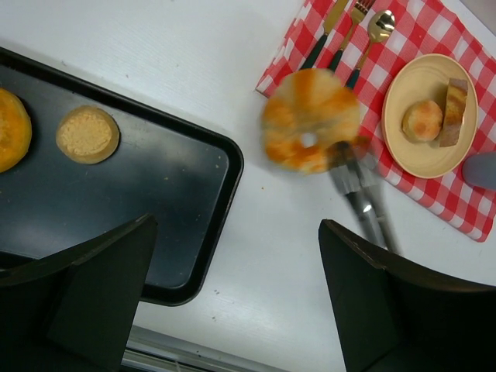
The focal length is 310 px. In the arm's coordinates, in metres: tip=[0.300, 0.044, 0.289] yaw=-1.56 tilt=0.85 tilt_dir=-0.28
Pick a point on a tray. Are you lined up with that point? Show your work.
Tray: pixel (173, 170)
Where the gripper would land if lowered vertically: (180, 185)
Gap right in the picture ≈ -0.009 m
Gap up in the picture ≈ 0.021 m
Picture right, in the arm's axes = (cos(yaw), sin(yaw)) = (cos(-1.56), sin(-1.56)) = (0.011, -1.000)
Picture up, in the arm's axes = (-sin(yaw), cos(yaw)) = (1.000, 0.011)
Move = gap right · picture right + gap up · picture up = -0.009 · (0.011, -1.000) + 0.021 · (1.000, 0.011) = (0.021, 0.009) m
Goal = tip + move = (0.300, 0.044) + (0.021, 0.009) = (0.321, 0.053) m
Length of the move = √(0.021² + 0.009²) = 0.023 m
Lined up (within 0.02 m)? 0.023 ≥ 0.02, so no
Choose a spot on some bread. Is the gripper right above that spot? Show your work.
Bread: pixel (87, 136)
Where the gripper would land if lowered vertically: (180, 185)
Gap right in the picture ≈ -0.106 m
Gap up in the picture ≈ 0.060 m
Picture right, in the arm's axes = (cos(yaw), sin(yaw)) = (cos(-1.56), sin(-1.56)) = (0.011, -1.000)
Picture up, in the arm's axes = (-sin(yaw), cos(yaw)) = (1.000, 0.011)
Move = gap right · picture right + gap up · picture up = -0.106 · (0.011, -1.000) + 0.060 · (1.000, 0.011) = (0.059, 0.107) m
Goal = tip + move = (0.300, 0.044) + (0.059, 0.107) = (0.359, 0.151) m
Length of the move = √(0.059² + 0.107²) = 0.122 m
Lined up (within 0.02 m)? 0.122 ≥ 0.02, so no
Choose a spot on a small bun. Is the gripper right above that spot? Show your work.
Small bun: pixel (422, 119)
Where the gripper would land if lowered vertically: (180, 185)
Gap right in the picture ≈ 0.368 m
Gap up in the picture ≈ 0.100 m
Picture right, in the arm's axes = (cos(yaw), sin(yaw)) = (cos(-1.56), sin(-1.56)) = (0.011, -1.000)
Picture up, in the arm's axes = (-sin(yaw), cos(yaw)) = (1.000, 0.011)
Move = gap right · picture right + gap up · picture up = 0.368 · (0.011, -1.000) + 0.100 · (1.000, 0.011) = (0.104, -0.367) m
Goal = tip + move = (0.300, 0.044) + (0.104, -0.367) = (0.404, -0.323) m
Length of the move = √(0.104² + (-0.367)²) = 0.381 m
Lined up (within 0.02 m)? 0.381 ≥ 0.02, so no
